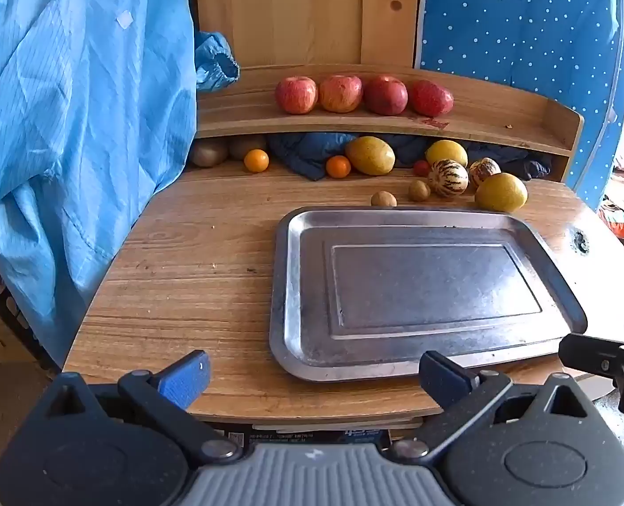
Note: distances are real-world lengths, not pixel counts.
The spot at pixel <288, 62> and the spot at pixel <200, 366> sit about fifty-one centimetres from each other.
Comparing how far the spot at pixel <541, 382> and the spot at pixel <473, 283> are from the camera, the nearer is the spot at pixel <541, 382>.
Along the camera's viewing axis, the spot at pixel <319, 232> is thirty-four centimetres out.
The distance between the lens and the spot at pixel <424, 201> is forty centimetres.
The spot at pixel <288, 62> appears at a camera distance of forty-eight centimetres.
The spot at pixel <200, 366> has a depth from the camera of eleven centimetres.
